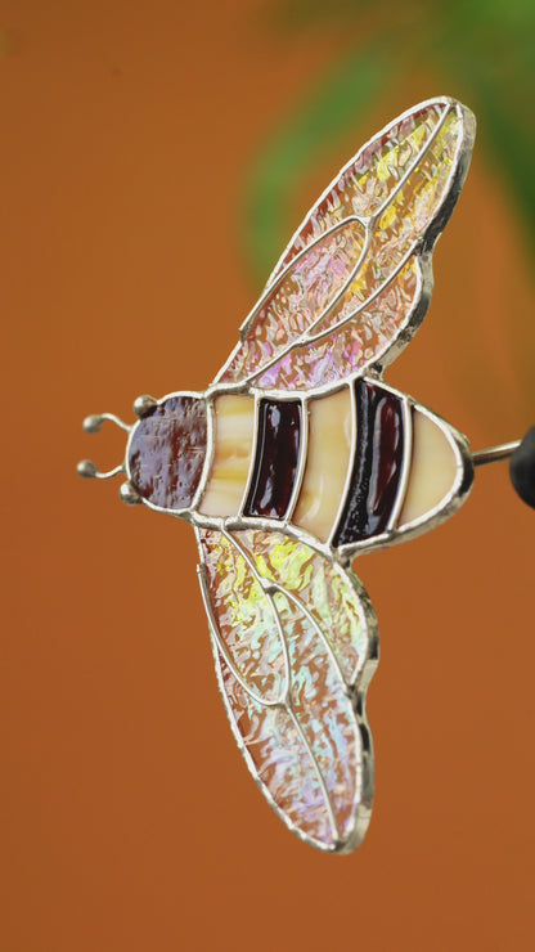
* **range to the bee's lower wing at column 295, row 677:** 226 millimetres
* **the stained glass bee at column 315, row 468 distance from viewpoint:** 225 millimetres
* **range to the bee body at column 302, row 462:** 226 millimetres
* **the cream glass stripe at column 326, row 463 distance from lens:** 224 millimetres
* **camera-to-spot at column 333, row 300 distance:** 230 millimetres
